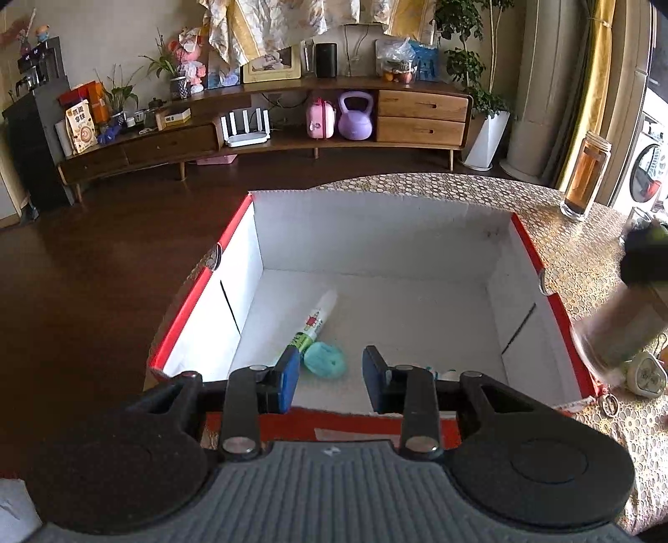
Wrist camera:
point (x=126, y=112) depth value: 1477 millimetres
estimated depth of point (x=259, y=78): 1474 millimetres
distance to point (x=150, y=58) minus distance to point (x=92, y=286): 214 millimetres
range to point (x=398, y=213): 305 millimetres
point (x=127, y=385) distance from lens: 787 millimetres
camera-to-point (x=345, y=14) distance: 1185 millimetres
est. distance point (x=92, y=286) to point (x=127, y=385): 580 millimetres
